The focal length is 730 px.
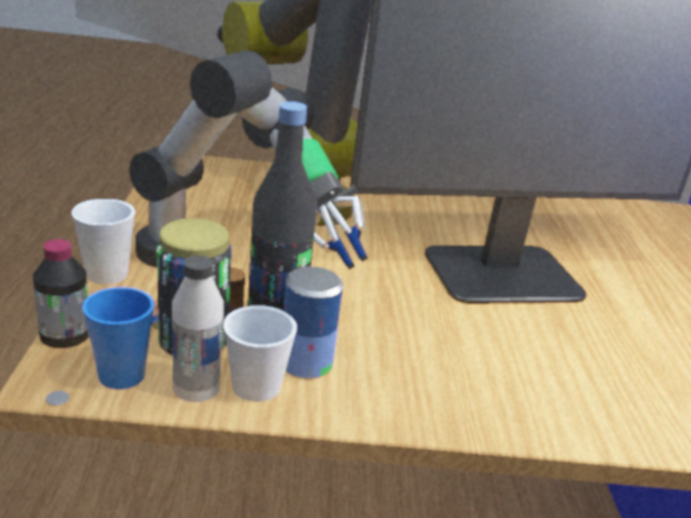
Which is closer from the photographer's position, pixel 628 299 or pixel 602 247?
pixel 628 299

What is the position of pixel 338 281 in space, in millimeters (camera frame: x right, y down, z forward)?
(-8, 26, 832)

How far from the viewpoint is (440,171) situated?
103.6cm

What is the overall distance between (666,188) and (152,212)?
2.538 feet

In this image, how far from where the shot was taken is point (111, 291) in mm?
812

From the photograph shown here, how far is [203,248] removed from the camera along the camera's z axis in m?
0.800

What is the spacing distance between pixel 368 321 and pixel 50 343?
405mm

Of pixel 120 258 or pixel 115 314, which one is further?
pixel 120 258

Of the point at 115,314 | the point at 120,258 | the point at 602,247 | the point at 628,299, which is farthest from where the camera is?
the point at 602,247

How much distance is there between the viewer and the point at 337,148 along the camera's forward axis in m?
1.194

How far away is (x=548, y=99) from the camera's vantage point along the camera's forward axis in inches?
39.97

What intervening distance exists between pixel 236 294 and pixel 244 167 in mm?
547

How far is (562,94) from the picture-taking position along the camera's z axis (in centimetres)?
101.5

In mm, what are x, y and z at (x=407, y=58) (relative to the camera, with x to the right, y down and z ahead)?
(80, -259, 946)

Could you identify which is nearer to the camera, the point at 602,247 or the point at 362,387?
the point at 362,387

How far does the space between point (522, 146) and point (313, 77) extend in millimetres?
339

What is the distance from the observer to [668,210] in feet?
4.849

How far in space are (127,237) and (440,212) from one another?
594 millimetres

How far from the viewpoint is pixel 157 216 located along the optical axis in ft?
3.381

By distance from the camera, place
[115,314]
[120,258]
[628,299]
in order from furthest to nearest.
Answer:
[628,299] → [120,258] → [115,314]

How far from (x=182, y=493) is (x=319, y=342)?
3.024ft

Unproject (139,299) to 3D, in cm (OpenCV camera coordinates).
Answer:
(-23.2, 4.6, 81.7)

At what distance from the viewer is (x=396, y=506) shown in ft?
5.348
